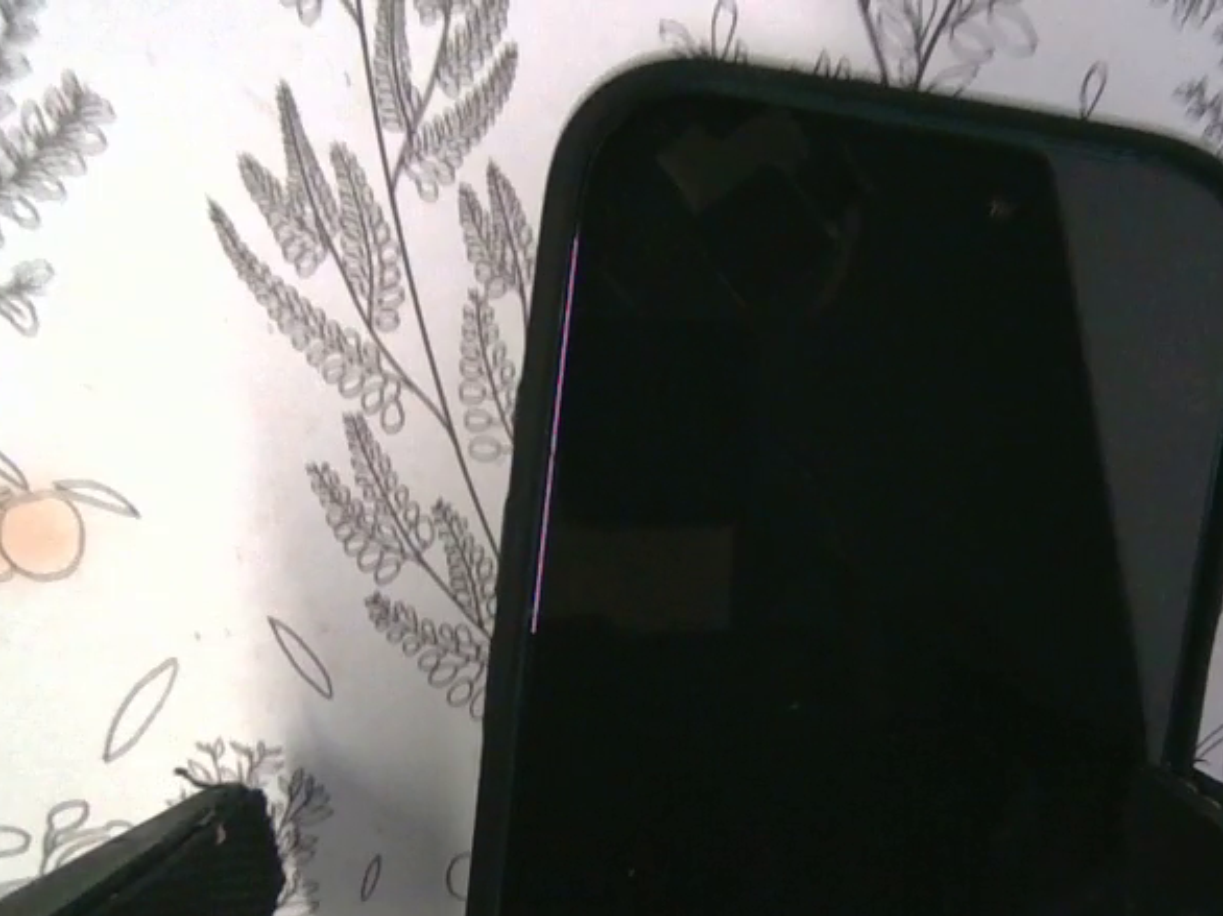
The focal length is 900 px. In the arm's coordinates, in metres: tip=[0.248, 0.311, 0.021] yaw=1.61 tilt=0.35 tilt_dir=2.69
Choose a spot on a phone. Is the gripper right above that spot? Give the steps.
Phone: at (898, 301)
Going straight down, the gripper lands at: (695, 787)
Gap right in the picture ≈ 0.023 m
Gap up in the picture ≈ 0.055 m
Picture right, in the arm's axes = (cos(yaw), sin(yaw)) = (cos(1.61), sin(1.61)) = (-0.039, 0.999)
Picture up, in the arm's axes = (-sin(yaw), cos(yaw)) = (-0.999, -0.039)
Move = gap right × picture right + gap up × picture up = 0.023 × (-0.039, 0.999) + 0.055 × (-0.999, -0.039) = (-0.056, 0.021) m
New position = tip + move = (0.248, 0.311) + (-0.056, 0.021) = (0.192, 0.332) m
Length of the move = √((-0.056)² + 0.021²) = 0.060 m
Lined up (within 0.02 m)? 0.060 ≥ 0.02, so no
